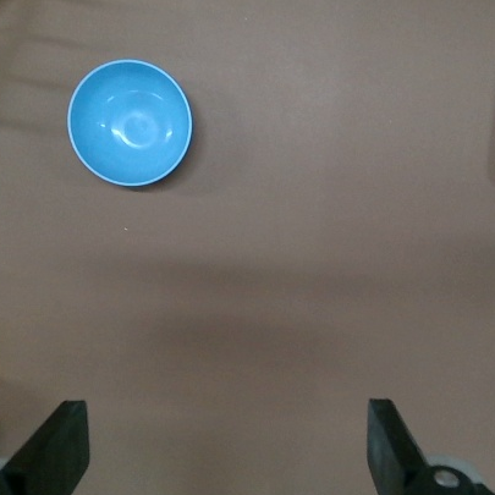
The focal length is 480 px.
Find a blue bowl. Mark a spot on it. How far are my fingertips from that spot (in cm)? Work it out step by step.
Where the fingertips would meet: at (229, 409), depth: about 16.4 cm
Blue bowl: at (130, 122), depth: about 54.8 cm
Forward = object depth - fingertip depth = 54.8 - 16.4 = 38.4 cm
Right of the fingertips: about -13.9 cm
Down from the fingertips: about -18.7 cm
Total distance = sqrt(forward^2 + right^2 + down^2) = sqrt(38.4^2 + (-13.9)^2 + (-18.7)^2) = 44.9 cm
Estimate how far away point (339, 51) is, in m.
0.550
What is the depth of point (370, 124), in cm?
56.2
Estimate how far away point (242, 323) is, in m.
0.595
